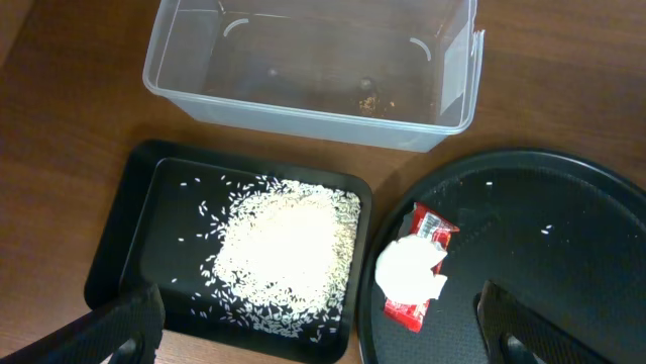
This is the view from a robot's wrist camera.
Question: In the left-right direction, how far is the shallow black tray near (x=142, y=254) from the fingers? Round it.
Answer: 21 cm to the left.

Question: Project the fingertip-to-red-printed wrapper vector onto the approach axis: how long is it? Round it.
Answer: 22 cm.

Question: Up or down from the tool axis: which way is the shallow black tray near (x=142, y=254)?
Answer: Down.

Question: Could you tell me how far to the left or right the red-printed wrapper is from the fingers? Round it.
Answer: 11 cm to the right.

